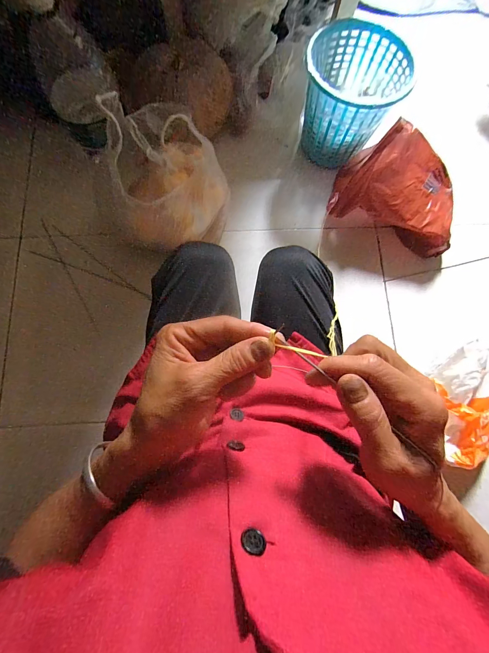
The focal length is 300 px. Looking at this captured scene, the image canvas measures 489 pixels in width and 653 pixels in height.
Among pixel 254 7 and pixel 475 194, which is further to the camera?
pixel 475 194

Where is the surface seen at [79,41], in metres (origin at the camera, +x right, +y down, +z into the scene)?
(-0.368, -0.634, 0.676)

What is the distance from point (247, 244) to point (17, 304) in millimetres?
637

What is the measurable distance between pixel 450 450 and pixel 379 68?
951 millimetres

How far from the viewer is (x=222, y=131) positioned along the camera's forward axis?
871mm

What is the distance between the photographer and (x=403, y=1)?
3.841ft

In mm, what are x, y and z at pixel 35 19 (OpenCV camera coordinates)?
(-437, -641, 634)

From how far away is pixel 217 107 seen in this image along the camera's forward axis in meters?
0.830

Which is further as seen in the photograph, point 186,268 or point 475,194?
point 475,194

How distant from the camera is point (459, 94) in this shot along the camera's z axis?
3.368ft

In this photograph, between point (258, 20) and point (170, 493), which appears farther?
point (258, 20)

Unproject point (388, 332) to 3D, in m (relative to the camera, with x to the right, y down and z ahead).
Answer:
(0.388, 0.016, 0.818)

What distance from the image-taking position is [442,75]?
1.077 meters

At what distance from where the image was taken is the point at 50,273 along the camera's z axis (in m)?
0.858

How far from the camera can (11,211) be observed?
2.724 ft

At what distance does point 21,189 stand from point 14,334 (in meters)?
0.399

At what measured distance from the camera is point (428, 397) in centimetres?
19.0

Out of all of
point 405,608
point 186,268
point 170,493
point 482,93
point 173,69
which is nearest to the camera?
point 405,608

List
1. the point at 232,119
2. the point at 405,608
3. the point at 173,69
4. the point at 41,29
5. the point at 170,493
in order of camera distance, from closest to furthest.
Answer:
the point at 405,608 → the point at 170,493 → the point at 41,29 → the point at 173,69 → the point at 232,119

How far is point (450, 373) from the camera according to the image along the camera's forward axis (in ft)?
2.112

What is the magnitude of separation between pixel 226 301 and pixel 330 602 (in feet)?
1.211

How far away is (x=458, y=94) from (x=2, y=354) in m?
1.607

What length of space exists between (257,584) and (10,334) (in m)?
0.870
